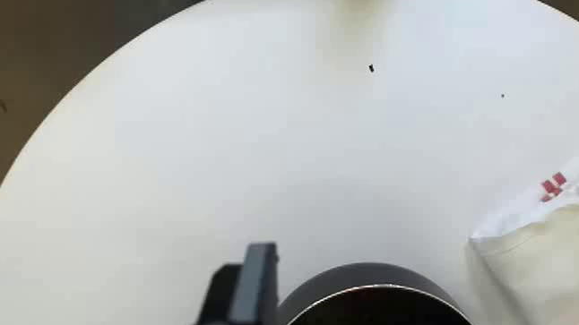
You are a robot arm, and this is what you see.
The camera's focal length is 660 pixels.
Input: What depth would a depth sensor at the camera report for the surface at 565,89? Answer in cm. Number only.
Output: 69.8
Input: Guess how far the surface at 23,304 is from the lens. Answer in cm. Number only.
Output: 72.6
Input: Report the point-to-point distance between the surface at 23,304 and the surface at 126,97. Answer in cm. Number only.
Output: 25.4
Input: Is the surface at 319,14 nearer than 120 centimetres to the camera or not?
Output: Yep.
Input: Estimate the distance from the camera to the surface at 212,170. Answer in cm. Number only.
Output: 70.8
Input: What distance is the surface at 117,141 from the camera at? Answer in cm. Number only.
Output: 70.1
Input: In the actual world, the surface at 319,14 is how far from the surface at 565,89? Answer in cm. Number only.
Output: 27.6
